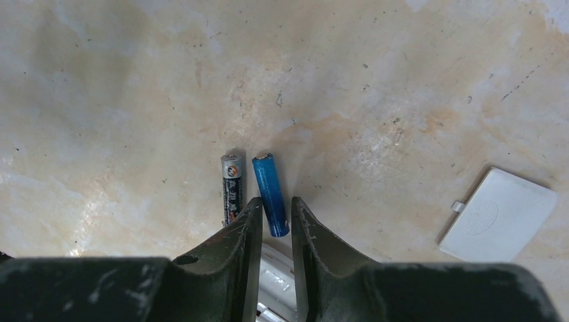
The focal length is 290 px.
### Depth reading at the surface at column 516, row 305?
It's about 31 mm away.

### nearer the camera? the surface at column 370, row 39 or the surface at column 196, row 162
Should be the surface at column 370, row 39.

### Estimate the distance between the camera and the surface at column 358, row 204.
Estimated at 148 mm.

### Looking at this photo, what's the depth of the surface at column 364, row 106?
Somewhere near 131 mm.

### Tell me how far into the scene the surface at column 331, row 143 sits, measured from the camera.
Looks like 138 mm.

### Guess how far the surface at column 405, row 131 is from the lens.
Close to 133 mm.

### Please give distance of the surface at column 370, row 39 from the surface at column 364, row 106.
Around 28 mm, point to point.

